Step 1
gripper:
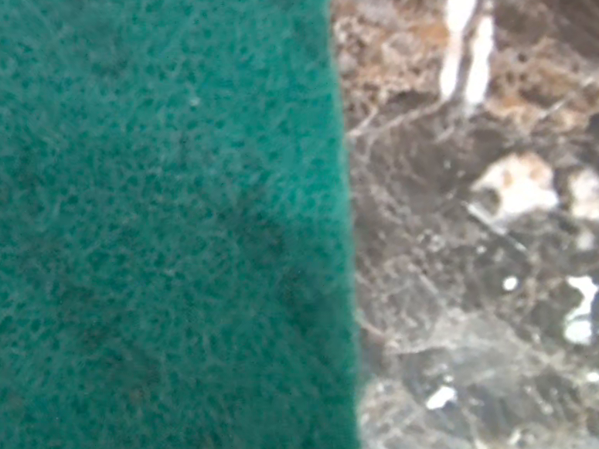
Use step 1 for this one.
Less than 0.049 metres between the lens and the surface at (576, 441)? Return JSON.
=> {"answer": false}
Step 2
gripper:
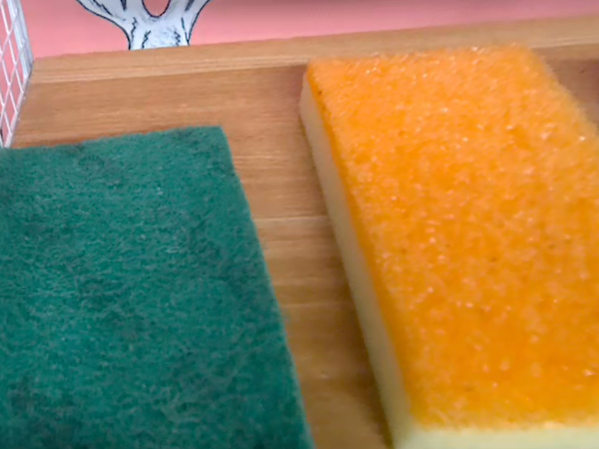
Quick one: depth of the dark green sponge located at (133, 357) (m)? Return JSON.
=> {"answer_m": 0.105}
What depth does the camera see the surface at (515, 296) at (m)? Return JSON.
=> {"answer_m": 0.130}
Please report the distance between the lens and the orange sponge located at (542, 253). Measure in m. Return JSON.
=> {"answer_m": 0.139}
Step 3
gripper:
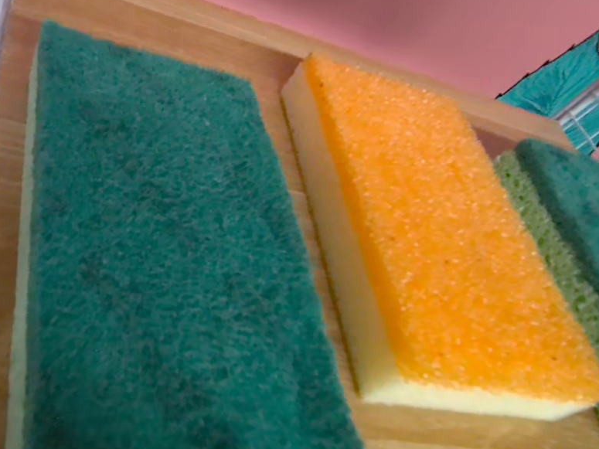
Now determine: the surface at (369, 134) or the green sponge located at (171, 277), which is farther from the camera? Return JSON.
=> {"answer": "surface at (369, 134)"}
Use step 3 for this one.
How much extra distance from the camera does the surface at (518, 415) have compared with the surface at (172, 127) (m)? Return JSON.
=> {"answer_m": 0.027}
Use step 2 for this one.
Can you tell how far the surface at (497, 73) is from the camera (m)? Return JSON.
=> {"answer_m": 0.183}
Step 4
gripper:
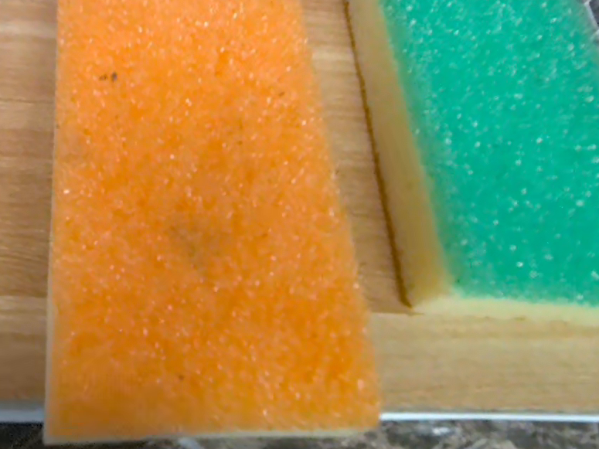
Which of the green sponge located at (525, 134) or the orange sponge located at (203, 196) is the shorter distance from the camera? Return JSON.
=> {"answer": "orange sponge"}
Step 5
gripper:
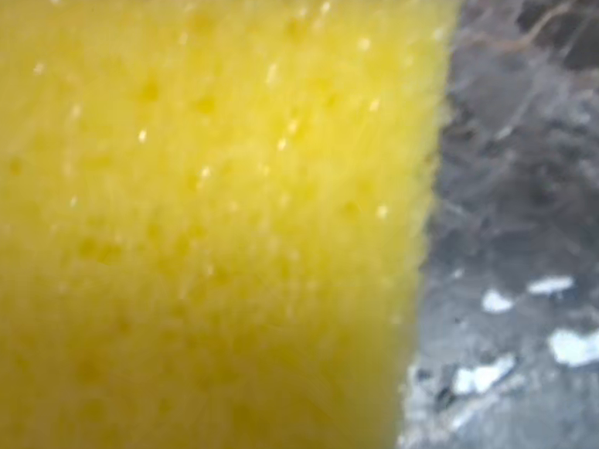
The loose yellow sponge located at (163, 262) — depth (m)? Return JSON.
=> {"answer_m": 0.070}
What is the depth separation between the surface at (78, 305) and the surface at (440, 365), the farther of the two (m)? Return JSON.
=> {"answer_m": 0.037}
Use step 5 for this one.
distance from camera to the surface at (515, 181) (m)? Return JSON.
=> {"answer_m": 0.102}
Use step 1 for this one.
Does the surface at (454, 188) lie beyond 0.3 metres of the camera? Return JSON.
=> {"answer": false}
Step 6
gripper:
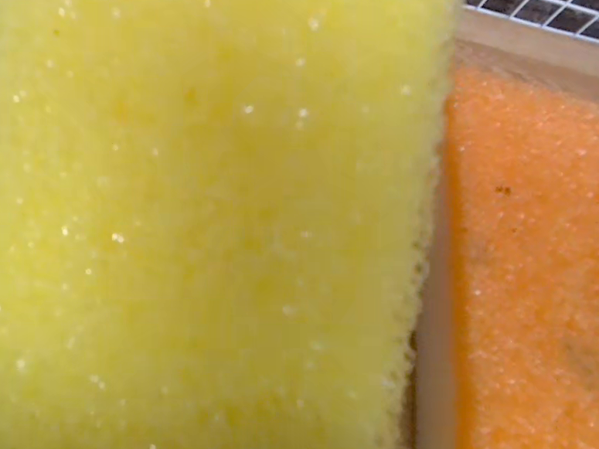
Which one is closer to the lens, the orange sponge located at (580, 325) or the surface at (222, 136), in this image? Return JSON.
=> {"answer": "surface at (222, 136)"}
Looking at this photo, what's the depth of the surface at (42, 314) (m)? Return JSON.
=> {"answer_m": 0.058}
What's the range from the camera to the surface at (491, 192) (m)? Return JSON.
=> {"answer_m": 0.166}
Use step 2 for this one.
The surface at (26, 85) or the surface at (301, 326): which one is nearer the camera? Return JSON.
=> {"answer": "surface at (301, 326)"}
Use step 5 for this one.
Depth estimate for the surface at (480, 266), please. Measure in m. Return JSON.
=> {"answer_m": 0.103}
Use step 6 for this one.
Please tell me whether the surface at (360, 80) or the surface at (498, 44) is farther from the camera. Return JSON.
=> {"answer": "surface at (498, 44)"}
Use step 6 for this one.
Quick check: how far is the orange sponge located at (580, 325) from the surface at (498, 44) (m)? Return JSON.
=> {"answer_m": 0.110}
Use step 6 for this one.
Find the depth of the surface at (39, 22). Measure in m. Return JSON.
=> {"answer_m": 0.058}
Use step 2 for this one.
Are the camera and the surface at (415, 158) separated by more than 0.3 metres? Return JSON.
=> {"answer": false}
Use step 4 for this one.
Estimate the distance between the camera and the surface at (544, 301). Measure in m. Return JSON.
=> {"answer_m": 0.150}
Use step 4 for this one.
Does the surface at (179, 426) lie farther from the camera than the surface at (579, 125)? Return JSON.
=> {"answer": false}
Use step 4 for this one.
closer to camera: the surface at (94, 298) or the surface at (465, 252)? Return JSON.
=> {"answer": "surface at (94, 298)"}
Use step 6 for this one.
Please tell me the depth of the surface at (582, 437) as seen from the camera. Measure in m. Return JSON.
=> {"answer_m": 0.144}
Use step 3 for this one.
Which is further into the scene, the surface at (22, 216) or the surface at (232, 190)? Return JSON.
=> {"answer": "surface at (232, 190)"}
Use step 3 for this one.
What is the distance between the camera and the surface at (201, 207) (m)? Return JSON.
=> {"answer_m": 0.135}
